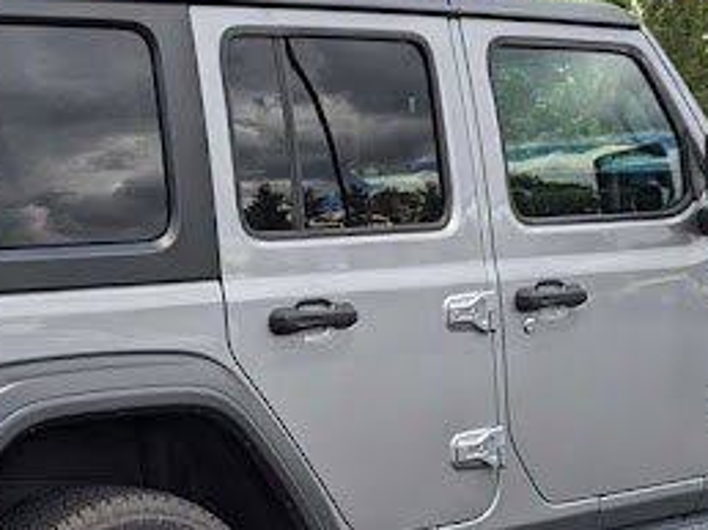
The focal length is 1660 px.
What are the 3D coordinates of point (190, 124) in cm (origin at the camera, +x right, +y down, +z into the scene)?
(-38, -32, 383)

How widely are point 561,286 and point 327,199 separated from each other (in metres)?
0.74

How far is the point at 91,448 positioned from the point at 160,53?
3.02 feet

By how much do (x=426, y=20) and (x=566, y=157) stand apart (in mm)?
584

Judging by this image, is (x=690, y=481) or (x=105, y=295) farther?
(x=690, y=481)

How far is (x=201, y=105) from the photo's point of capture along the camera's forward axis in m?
3.87

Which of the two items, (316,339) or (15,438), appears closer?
(15,438)

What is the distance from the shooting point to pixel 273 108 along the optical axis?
402cm

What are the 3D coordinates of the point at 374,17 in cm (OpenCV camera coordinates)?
(5, -62, 428)

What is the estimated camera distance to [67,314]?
138 inches

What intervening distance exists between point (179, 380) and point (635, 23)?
2141mm

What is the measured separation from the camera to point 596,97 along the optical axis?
4.81 m

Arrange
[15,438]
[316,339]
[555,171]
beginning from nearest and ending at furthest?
[15,438] < [316,339] < [555,171]

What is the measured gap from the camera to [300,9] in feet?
13.5

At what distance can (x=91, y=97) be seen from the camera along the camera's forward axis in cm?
371

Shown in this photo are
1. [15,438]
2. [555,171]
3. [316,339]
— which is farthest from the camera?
[555,171]

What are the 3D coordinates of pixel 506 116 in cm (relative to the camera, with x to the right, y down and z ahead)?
(40, -39, 451)

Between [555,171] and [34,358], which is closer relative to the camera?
[34,358]

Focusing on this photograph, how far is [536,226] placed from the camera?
4480mm

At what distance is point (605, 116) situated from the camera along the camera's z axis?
4.81 m

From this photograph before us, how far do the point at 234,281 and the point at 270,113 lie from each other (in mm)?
453

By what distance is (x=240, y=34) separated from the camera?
13.1ft

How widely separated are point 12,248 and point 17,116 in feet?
0.95
